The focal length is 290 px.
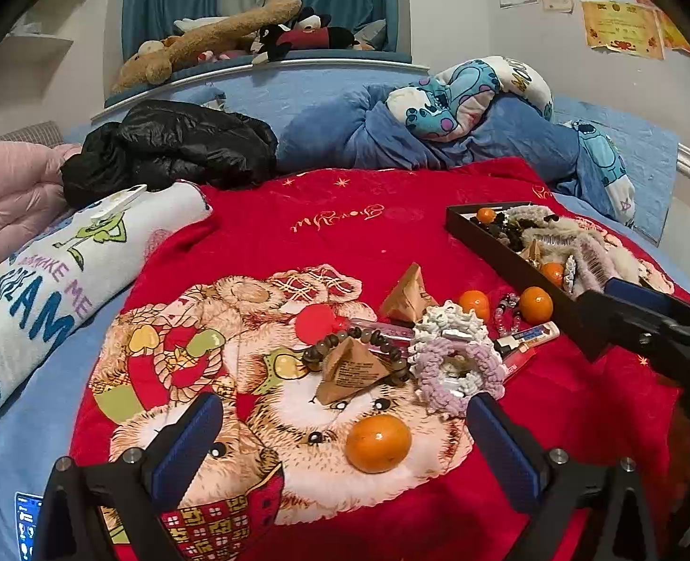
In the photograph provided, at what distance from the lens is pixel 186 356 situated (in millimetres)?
225

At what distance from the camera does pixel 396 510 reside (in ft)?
0.418

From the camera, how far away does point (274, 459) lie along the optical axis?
15.7cm

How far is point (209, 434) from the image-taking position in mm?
87

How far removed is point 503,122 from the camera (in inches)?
25.33

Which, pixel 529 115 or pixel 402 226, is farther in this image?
pixel 529 115

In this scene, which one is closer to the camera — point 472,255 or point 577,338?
point 577,338

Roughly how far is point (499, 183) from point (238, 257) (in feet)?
2.028

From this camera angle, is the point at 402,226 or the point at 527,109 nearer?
the point at 402,226

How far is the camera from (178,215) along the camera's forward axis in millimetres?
416

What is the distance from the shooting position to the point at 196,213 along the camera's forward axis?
44.7cm

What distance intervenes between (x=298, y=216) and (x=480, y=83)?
2.151 ft

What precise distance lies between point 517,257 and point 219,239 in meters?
0.435

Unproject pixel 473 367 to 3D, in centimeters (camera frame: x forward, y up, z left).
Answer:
(19.6, -6.3, -9.7)

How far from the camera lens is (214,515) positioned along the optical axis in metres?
0.116

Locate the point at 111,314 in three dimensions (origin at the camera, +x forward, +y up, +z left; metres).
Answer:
(0.292, -0.036, 0.310)

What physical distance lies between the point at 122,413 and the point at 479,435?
0.241 metres

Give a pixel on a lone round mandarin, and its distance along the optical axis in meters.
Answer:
(379,443), 0.149 meters
